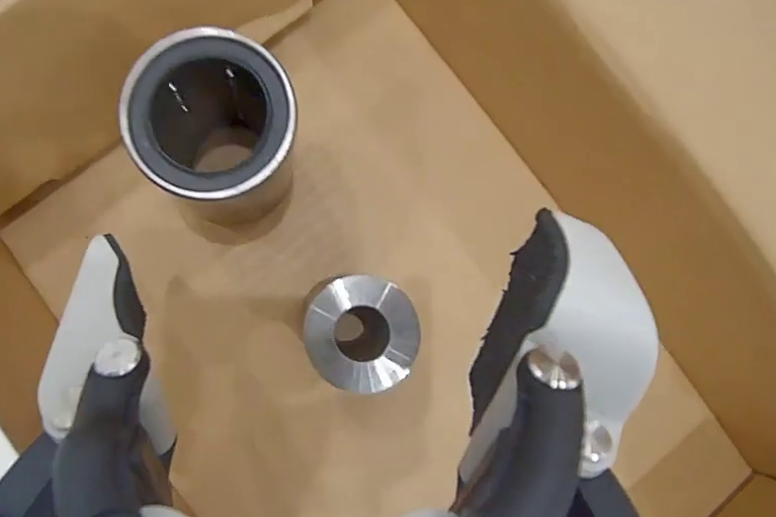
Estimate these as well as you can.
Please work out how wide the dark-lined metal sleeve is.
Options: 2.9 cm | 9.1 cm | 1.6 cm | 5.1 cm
5.1 cm

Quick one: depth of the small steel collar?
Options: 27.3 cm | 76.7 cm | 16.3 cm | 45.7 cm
16.3 cm

